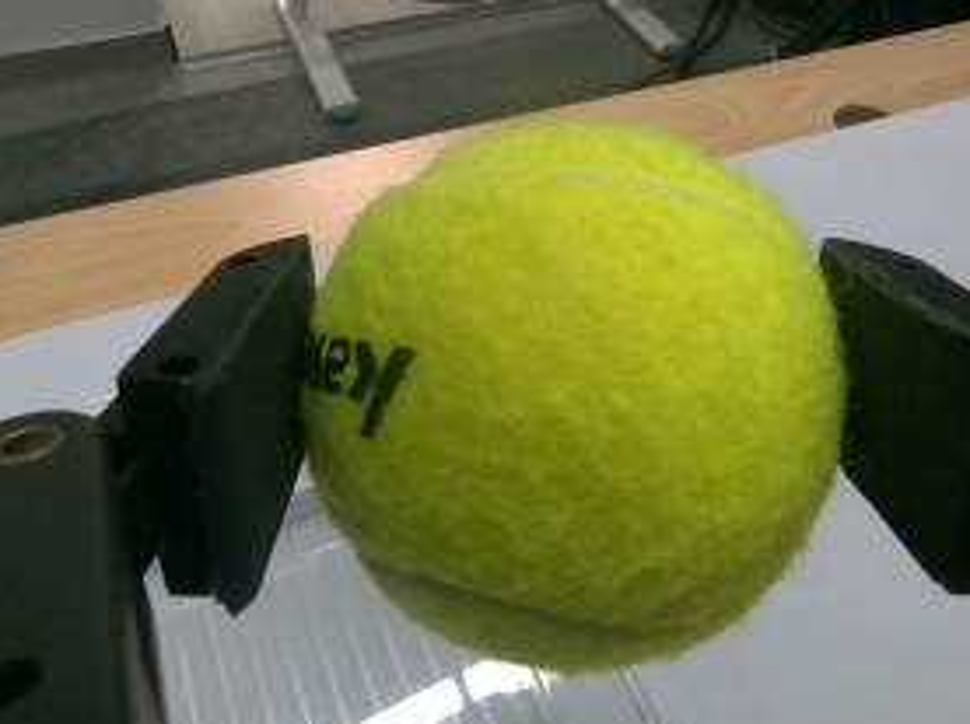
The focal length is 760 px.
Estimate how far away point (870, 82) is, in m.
0.545
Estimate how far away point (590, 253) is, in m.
0.081
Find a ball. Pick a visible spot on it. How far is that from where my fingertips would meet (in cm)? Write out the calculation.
Where the fingertips would meet: at (547, 323), depth ≈ 10.8 cm
Ball: at (572, 393), depth ≈ 7.9 cm
Forward = object depth - fingertip depth = 7.9 - 10.8 = -2.9 cm
Right of the fingertips ≈ 0.1 cm
Down from the fingertips ≈ 0.8 cm
Straight-line distance = √(forward² + right² + down²) = √((-2.9)² + 0.1² + 0.8²) = 3.0 cm
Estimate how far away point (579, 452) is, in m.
0.079
